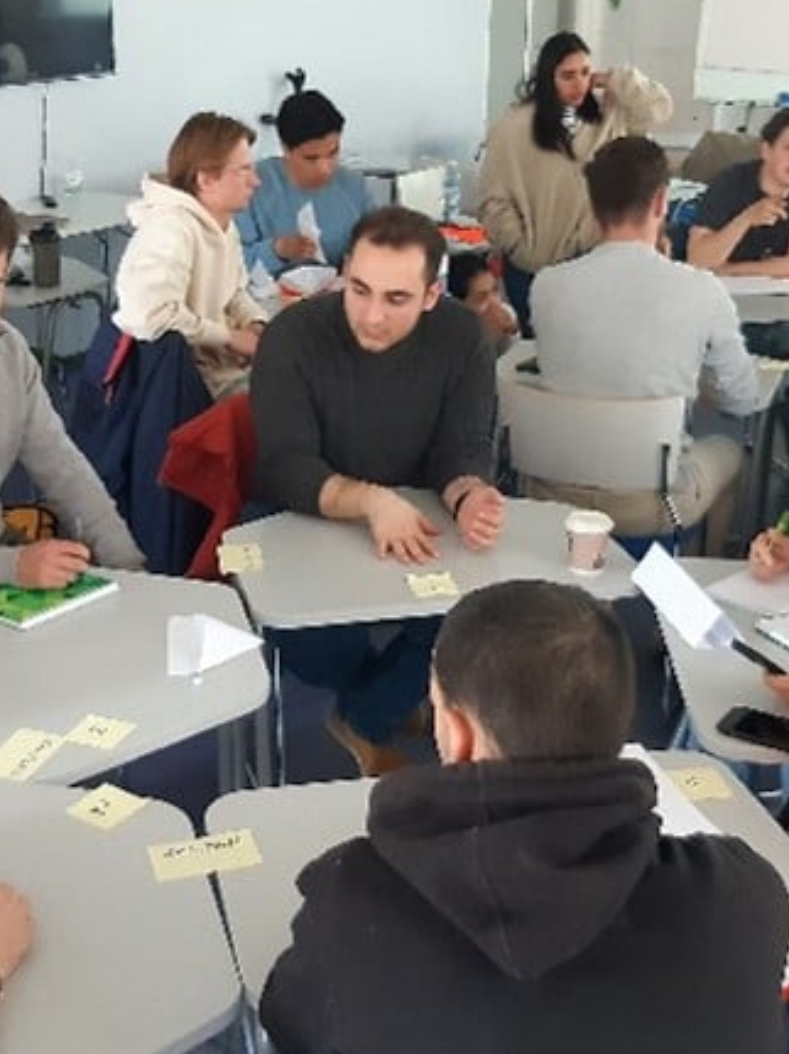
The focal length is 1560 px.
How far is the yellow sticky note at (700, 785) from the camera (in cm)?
229.5
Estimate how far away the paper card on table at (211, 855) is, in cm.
208.2
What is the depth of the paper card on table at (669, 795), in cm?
217.2
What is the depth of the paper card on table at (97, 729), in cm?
236.4
